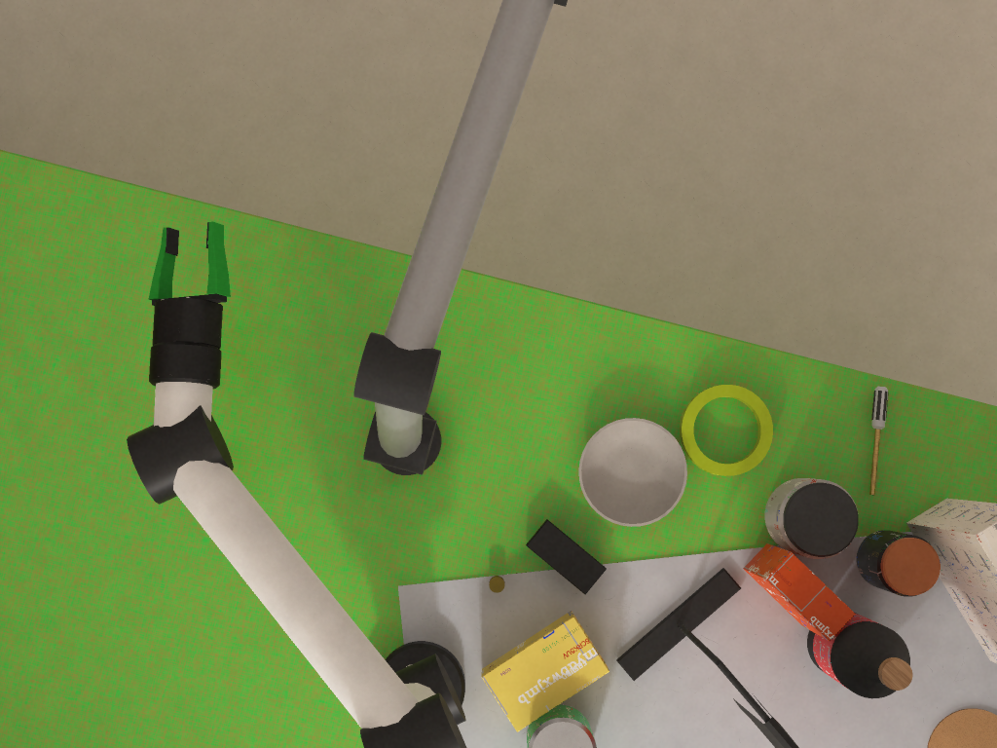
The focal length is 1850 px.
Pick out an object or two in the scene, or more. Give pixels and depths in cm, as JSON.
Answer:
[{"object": "bottle", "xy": [864, 657], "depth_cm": 186.9}, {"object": "jar", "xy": [898, 563], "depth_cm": 196.0}]

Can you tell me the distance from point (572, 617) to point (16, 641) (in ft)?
2.08

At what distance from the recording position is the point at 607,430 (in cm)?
208.4

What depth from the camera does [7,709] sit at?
2098 mm

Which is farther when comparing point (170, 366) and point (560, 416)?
point (560, 416)

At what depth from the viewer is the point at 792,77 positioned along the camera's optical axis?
2762 millimetres

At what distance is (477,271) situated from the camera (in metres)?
2.75

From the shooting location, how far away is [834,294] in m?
2.75

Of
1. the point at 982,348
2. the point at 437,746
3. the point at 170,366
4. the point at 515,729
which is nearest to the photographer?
the point at 437,746

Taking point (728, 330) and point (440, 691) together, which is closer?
point (440, 691)

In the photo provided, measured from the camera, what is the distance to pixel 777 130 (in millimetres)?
2758

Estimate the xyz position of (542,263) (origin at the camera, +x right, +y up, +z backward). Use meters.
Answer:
(0.066, 0.164, -2.751)

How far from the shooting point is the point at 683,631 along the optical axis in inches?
79.26

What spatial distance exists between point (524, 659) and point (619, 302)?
0.85 metres

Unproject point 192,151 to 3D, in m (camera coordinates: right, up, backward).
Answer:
(-0.455, 0.331, -2.759)

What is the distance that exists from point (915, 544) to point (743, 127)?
0.97m

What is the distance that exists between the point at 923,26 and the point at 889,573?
3.633 feet

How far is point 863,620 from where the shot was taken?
6.413 feet
